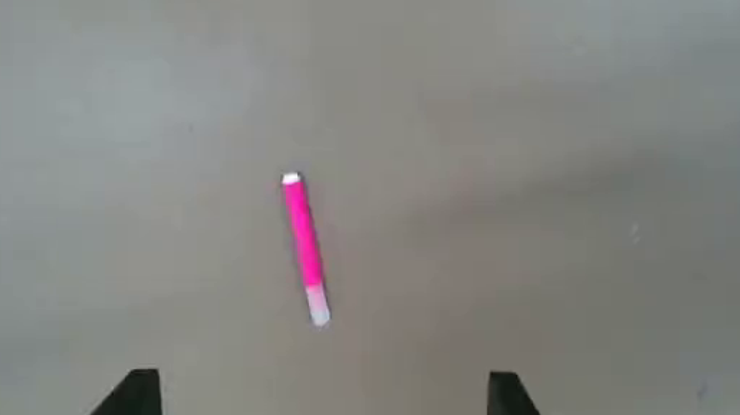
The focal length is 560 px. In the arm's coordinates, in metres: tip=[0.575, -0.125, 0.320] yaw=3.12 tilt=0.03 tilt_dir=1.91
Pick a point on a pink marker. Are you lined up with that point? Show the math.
Pink marker: at (295, 191)
Where the gripper would land: (350, 200)
Gap right in the image ≈ -0.045 m
Gap up in the image ≈ 0.009 m
Image right, in the arm's axes = (cos(yaw), sin(yaw)) = (cos(3.12), sin(3.12)) = (-1.000, 0.022)
Image up, in the arm's axes = (-sin(yaw), cos(yaw)) = (-0.022, -1.000)
Move = gap right * image right + gap up * image up = -0.045 * (-1.000, 0.022) + 0.009 * (-0.022, -1.000) = (0.045, -0.010) m
Target = tip + move = (0.575, -0.125) + (0.045, -0.010) = (0.620, -0.135) m
Length of the move = sqrt(0.045^2 + (-0.010)^2) = 0.046 m
Lined up (within 0.02 m)? 0.046 >= 0.02, so no
